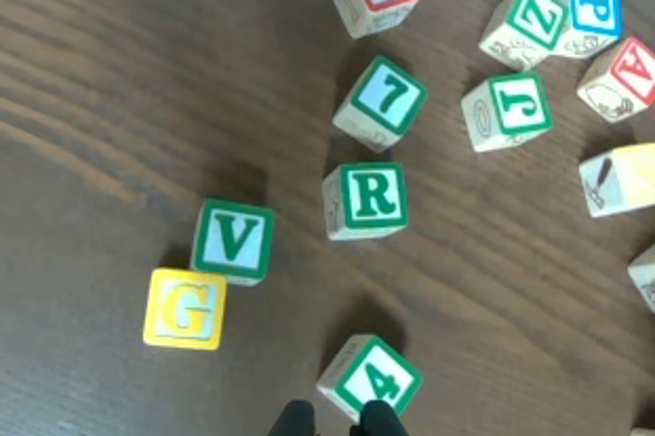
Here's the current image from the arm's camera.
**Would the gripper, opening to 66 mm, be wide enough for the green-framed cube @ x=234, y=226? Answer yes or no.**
yes

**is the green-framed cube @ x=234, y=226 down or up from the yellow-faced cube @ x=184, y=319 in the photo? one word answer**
up

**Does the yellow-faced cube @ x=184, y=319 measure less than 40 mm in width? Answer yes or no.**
yes

